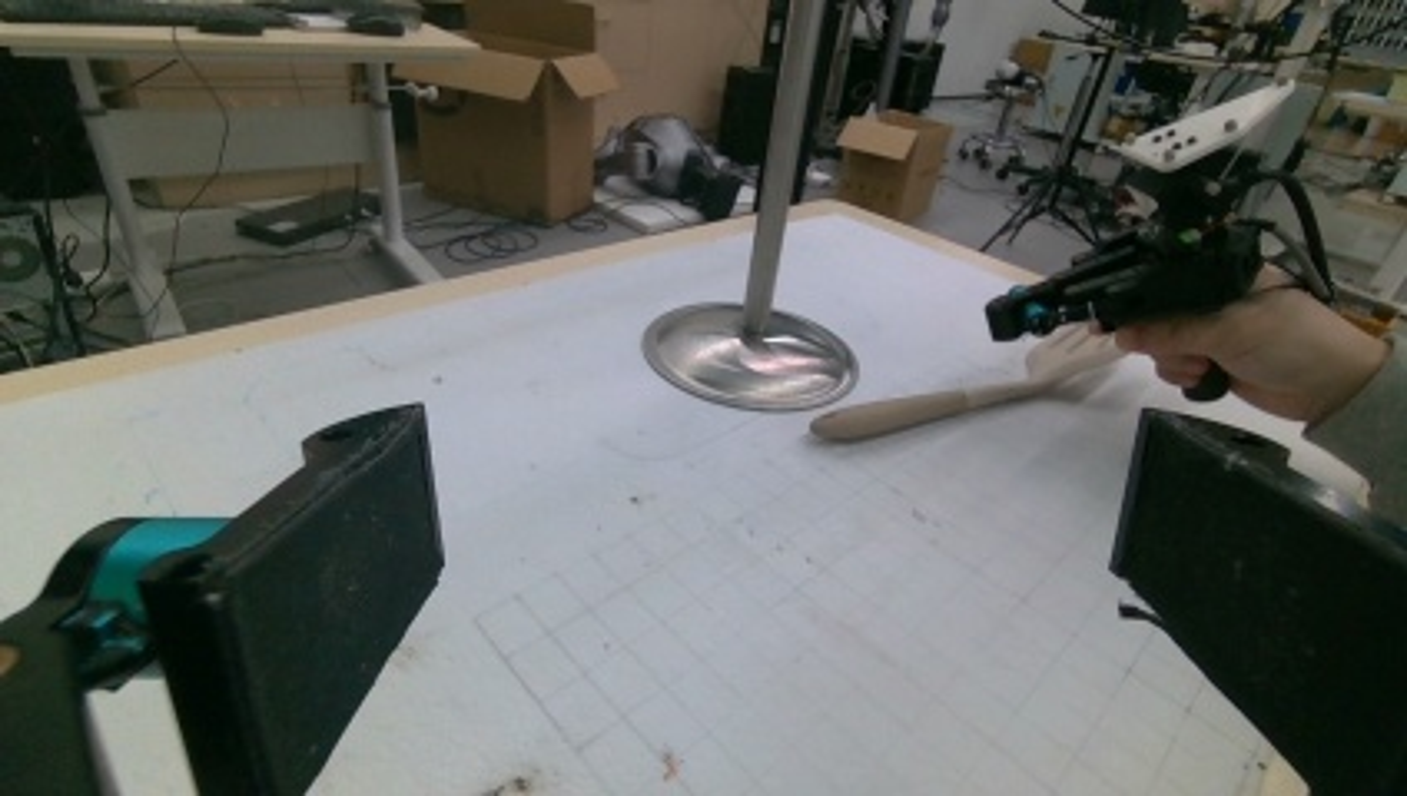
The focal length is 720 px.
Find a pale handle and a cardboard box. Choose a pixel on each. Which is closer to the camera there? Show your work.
Pale handle: at (861, 422), depth ~ 42.3 cm
Cardboard box: at (506, 124), depth ~ 227.9 cm
Compare the depths: 42.3 < 227.9
Answer: pale handle
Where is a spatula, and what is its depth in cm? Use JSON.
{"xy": [1073, 353], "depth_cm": 50.0}
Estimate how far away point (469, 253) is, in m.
2.159
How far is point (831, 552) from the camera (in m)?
0.345
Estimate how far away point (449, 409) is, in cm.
40.6
